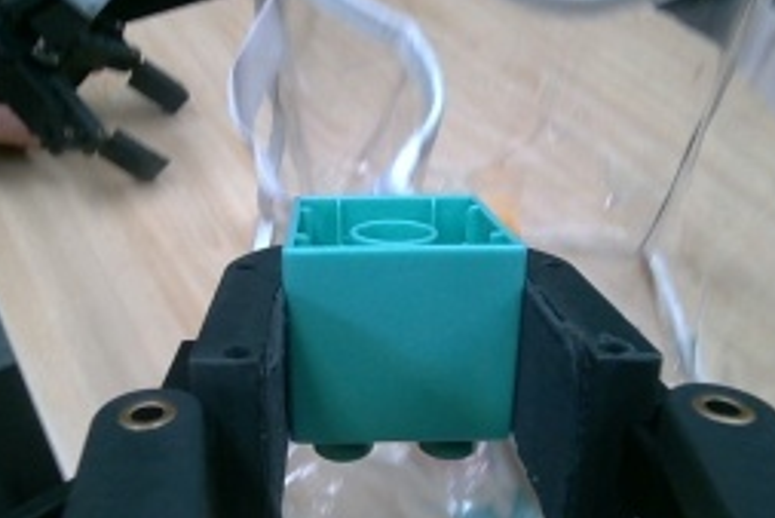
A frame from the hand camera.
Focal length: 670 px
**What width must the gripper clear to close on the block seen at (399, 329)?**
3.0 cm wide.

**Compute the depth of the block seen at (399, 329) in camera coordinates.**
Estimated at 8.9 cm.

